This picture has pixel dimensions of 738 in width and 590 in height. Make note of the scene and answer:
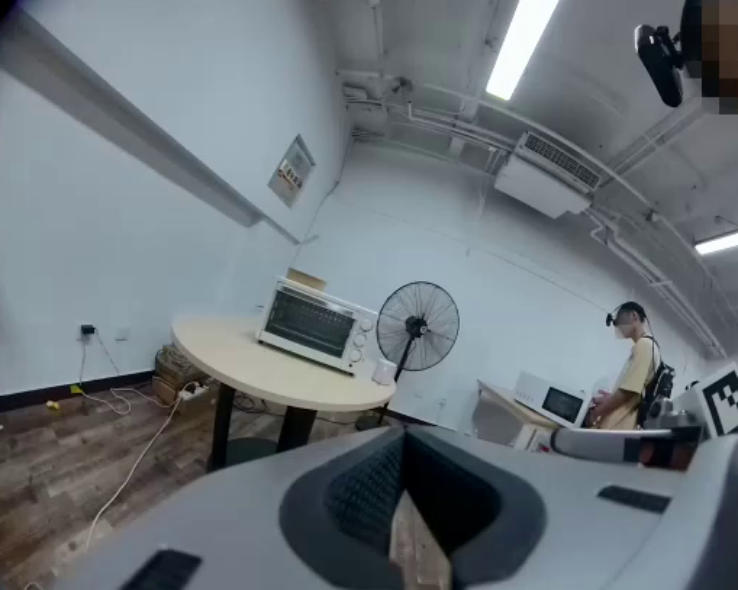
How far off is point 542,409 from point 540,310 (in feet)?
4.733

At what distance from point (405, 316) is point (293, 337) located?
146.5 cm

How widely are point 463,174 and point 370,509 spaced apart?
10.007 ft

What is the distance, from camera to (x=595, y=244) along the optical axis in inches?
81.20

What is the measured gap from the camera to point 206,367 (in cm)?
47.0

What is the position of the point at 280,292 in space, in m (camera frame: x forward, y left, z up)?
(0.811, 0.333, 0.015)

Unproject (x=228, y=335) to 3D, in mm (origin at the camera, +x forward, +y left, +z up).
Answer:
(748, 527, -138)

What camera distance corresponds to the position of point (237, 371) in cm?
50.2

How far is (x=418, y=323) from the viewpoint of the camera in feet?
6.011

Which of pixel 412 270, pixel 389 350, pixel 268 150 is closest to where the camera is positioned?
pixel 268 150

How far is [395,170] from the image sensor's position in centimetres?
251.5

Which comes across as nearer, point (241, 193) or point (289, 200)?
point (241, 193)

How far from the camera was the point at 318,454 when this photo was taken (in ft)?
0.234

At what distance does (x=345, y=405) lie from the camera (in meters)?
0.548

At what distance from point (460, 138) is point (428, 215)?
3.036 ft

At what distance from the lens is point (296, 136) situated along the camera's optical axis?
1708 millimetres

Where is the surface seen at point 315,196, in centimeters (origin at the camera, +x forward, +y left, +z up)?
(236.7, 60.6, 109.8)

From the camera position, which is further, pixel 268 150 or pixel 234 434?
pixel 268 150

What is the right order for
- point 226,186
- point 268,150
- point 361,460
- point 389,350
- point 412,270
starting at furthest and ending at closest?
point 412,270, point 389,350, point 268,150, point 226,186, point 361,460

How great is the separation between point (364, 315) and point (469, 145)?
270.2 cm

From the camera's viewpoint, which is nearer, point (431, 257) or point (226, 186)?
point (226, 186)

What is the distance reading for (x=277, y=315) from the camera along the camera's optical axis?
812 mm

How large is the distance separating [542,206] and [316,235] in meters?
2.636
